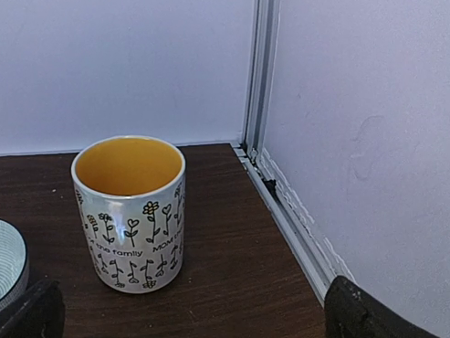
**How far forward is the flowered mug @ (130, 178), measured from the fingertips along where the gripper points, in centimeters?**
17.3 centimeters

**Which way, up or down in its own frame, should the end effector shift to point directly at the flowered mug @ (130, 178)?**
Down

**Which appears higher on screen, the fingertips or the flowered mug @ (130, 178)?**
The flowered mug @ (130, 178)

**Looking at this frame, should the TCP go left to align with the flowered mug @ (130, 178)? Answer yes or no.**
Yes

